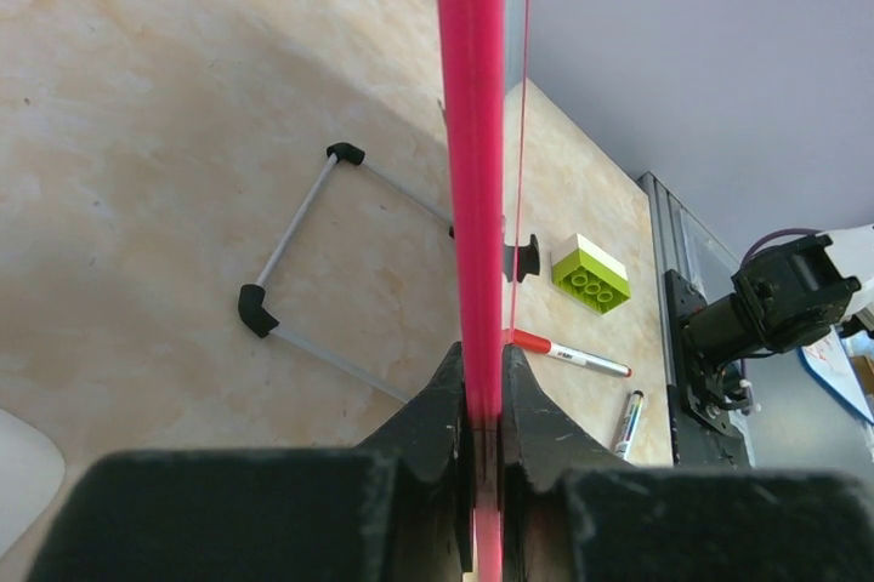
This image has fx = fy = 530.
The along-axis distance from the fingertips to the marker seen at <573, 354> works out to 135 mm.
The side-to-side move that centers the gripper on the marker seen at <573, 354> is 66 mm to the right.
